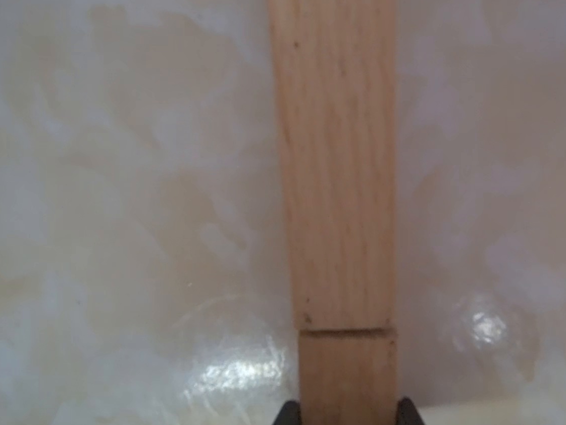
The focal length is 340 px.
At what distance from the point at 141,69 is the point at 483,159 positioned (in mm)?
86

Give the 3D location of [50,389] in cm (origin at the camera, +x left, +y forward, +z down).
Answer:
(6.9, 11.6, 5.1)

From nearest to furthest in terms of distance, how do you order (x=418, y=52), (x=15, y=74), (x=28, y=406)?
(x=418, y=52)
(x=15, y=74)
(x=28, y=406)

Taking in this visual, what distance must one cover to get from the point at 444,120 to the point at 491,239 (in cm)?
3.2

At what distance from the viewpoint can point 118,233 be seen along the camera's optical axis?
0.330ft

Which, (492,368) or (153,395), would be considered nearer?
(492,368)

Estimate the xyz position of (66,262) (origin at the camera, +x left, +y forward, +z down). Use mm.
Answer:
(58, 105, 13)

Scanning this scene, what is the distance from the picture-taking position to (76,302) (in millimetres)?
107

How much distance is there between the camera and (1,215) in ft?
0.346

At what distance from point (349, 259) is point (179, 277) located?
51 millimetres

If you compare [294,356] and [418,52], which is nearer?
[418,52]

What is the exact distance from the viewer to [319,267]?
0.075 metres

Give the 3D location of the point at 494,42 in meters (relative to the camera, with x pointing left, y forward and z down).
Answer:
(-0.049, 0.073, -0.037)

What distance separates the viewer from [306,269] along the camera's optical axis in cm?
7.6

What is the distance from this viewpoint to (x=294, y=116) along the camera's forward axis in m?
0.071

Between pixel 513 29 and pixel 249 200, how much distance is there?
74mm

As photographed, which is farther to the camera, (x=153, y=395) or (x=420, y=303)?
(x=153, y=395)

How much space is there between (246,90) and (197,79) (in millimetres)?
12

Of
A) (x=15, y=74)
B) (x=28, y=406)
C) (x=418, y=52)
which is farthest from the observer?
(x=28, y=406)

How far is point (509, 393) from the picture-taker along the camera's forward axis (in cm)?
8.8

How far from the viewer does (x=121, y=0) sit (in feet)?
0.289

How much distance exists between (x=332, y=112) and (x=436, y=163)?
31mm

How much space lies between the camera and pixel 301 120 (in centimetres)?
7.1
